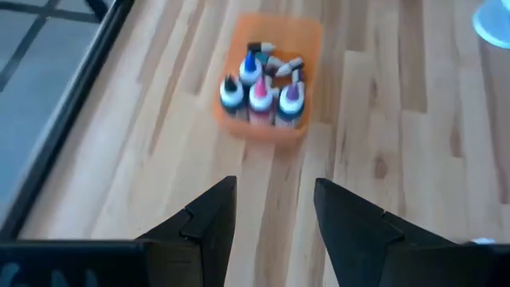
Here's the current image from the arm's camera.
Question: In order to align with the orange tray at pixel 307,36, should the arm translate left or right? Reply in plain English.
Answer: Right.

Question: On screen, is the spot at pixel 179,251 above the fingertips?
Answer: No.

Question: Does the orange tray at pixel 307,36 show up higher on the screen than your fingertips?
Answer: Yes.

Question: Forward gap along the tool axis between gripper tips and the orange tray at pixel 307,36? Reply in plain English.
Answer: Around 39.6cm to go.

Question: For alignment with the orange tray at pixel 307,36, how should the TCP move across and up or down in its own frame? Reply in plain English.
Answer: Shift 7.8cm to the right and 8.2cm up.

